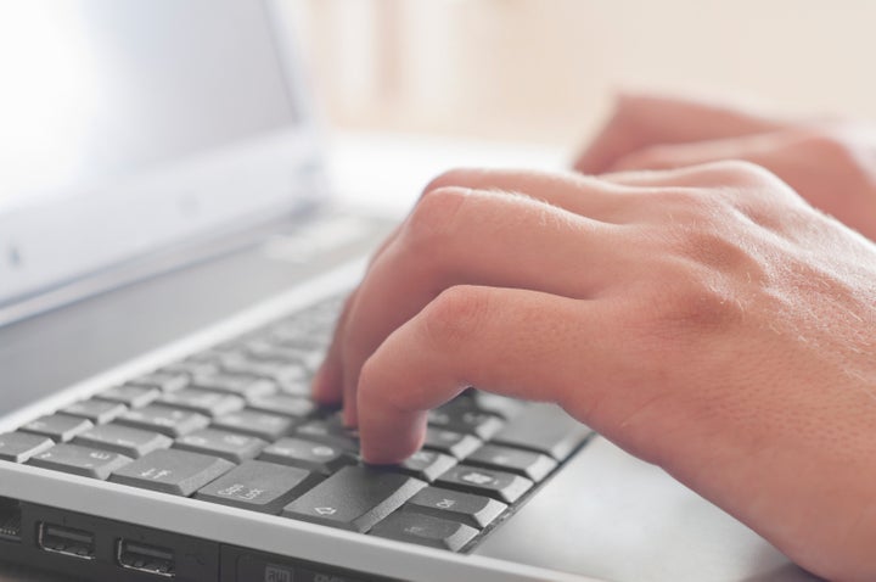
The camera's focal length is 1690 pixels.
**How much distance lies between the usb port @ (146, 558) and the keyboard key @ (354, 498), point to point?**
3.8 cm

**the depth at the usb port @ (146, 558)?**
29.8 cm

